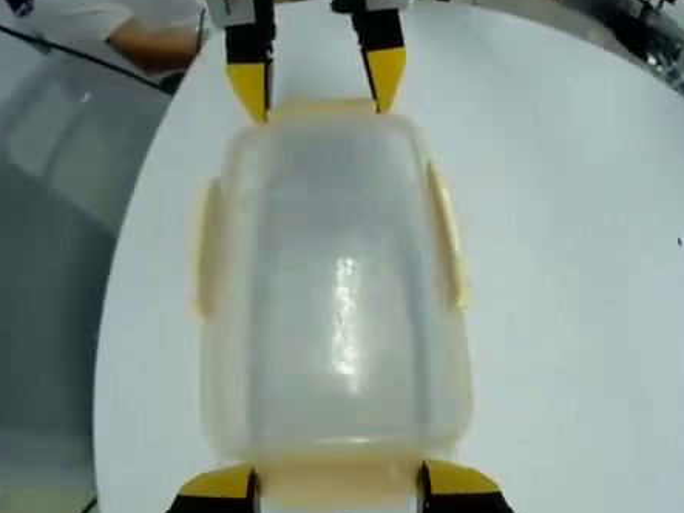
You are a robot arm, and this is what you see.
From the lens, the spot at (613, 244) is about 224 millimeters away.
The direct distance between the spot at (553, 173) and the spot at (167, 404) works out to 378 millimeters.
In the comparison between the spot at (99, 492) and the spot at (553, 173), the closer to the camera is the spot at (99, 492).
Ranking the spot at (476, 231) and the spot at (241, 272) by depth, the farther comes out as the spot at (476, 231).
